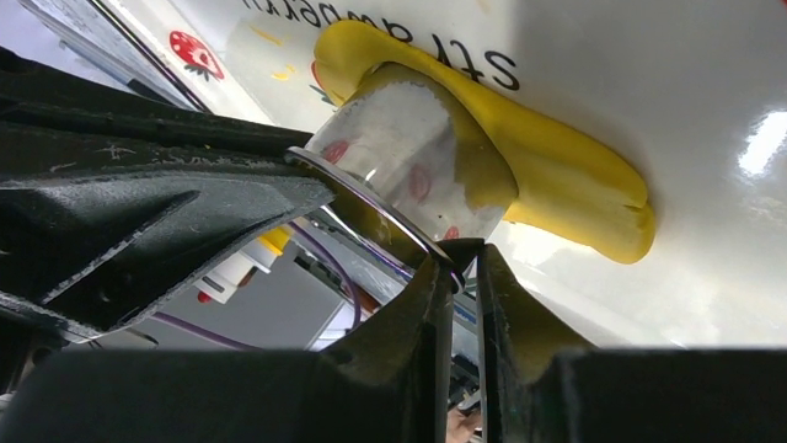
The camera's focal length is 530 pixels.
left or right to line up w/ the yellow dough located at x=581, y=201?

right

